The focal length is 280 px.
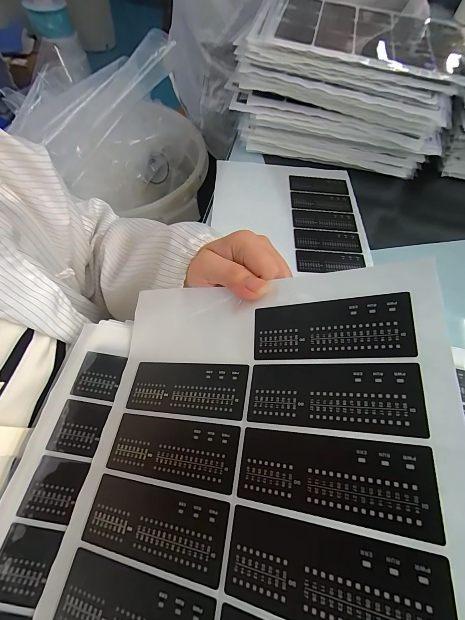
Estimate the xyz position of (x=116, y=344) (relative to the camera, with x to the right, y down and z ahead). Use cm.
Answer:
(-9.8, 3.0, 24.2)

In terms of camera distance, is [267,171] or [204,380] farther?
[267,171]

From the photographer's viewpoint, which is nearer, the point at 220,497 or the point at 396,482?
the point at 396,482

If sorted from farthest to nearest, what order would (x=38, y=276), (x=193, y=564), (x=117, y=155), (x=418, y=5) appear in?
(x=117, y=155)
(x=418, y=5)
(x=38, y=276)
(x=193, y=564)

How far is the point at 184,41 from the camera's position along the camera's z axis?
2.469 ft

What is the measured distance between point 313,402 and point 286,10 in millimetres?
559

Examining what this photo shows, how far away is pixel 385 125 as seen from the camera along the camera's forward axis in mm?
391

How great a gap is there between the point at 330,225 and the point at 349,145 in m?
0.147

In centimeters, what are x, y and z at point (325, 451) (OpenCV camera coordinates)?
(4.8, 7.3, 14.3)

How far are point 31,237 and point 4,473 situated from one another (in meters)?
0.182

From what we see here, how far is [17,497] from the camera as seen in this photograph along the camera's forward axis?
190 mm

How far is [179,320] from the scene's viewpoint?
228 mm

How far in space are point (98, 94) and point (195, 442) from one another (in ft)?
2.424

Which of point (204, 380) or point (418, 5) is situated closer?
point (204, 380)

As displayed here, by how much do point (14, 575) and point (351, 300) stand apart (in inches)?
10.24

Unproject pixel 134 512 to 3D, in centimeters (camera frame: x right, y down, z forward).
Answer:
(-5.9, 12.2, 17.1)

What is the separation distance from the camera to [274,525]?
13.9cm

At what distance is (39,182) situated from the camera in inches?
9.69

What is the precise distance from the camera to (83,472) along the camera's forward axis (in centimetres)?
19.9

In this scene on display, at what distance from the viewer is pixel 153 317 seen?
240 mm

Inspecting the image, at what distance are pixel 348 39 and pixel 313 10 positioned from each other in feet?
0.236

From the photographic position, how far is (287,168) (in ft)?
1.514

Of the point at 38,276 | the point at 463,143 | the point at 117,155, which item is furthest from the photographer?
the point at 117,155
